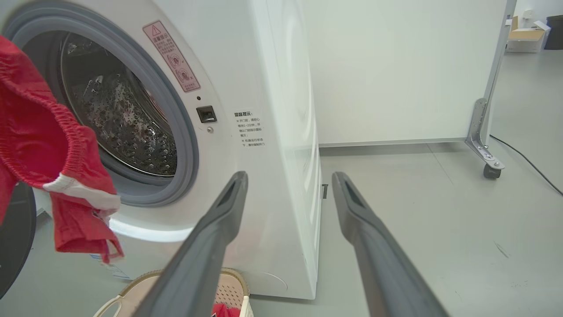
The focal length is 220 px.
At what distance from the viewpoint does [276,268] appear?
368mm

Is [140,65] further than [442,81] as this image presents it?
No

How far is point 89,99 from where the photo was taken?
369 mm

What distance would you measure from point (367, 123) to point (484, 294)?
539mm

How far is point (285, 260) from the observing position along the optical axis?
35.0 cm

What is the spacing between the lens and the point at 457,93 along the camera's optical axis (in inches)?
25.73

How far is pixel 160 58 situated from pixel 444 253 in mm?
634

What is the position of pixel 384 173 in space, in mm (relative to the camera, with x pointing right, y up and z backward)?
(358, -51, -737)

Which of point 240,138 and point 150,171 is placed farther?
point 150,171

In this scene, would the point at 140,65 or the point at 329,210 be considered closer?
the point at 140,65

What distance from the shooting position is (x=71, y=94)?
33.8 centimetres

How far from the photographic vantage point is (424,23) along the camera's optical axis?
0.570 meters

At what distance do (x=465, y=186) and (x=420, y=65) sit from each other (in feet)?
1.250

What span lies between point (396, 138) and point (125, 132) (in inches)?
31.47

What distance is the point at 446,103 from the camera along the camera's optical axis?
0.675m

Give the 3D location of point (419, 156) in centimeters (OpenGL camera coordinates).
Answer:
(51.0, 1.0, -78.4)

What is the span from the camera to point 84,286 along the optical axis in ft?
1.809
